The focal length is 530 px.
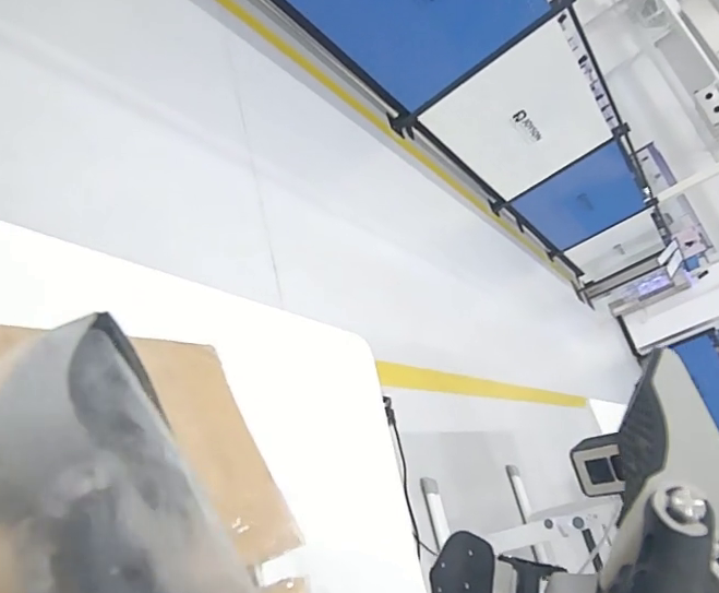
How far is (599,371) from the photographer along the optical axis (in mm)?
4646

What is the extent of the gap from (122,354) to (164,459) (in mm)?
21

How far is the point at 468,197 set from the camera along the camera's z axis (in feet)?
11.949

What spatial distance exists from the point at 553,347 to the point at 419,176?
171.4cm

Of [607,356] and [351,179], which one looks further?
[607,356]

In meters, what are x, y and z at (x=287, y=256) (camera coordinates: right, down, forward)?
(-0.236, -0.134, 1.764)

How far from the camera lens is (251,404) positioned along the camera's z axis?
1.662 ft

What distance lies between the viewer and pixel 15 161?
1.123 metres

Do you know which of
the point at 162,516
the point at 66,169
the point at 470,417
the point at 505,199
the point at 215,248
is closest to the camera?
the point at 162,516

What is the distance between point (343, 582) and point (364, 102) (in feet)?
8.958

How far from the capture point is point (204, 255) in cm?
145.7

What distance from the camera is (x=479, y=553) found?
11.46 inches

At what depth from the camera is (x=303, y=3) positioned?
2359mm

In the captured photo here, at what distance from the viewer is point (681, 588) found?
6.6cm

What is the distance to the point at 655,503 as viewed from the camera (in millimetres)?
76

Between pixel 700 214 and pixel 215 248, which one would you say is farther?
pixel 700 214

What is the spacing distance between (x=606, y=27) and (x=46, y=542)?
6.865 metres

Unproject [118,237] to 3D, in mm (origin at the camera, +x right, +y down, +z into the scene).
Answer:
(-565, -138, 1251)

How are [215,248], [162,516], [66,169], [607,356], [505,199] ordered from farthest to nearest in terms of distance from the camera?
[607,356] → [505,199] → [215,248] → [66,169] → [162,516]

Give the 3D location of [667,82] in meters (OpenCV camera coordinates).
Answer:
(3.358, -2.349, 5.579)

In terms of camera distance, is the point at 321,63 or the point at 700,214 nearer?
the point at 321,63

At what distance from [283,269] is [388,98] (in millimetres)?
1644

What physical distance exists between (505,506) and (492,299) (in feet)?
4.458
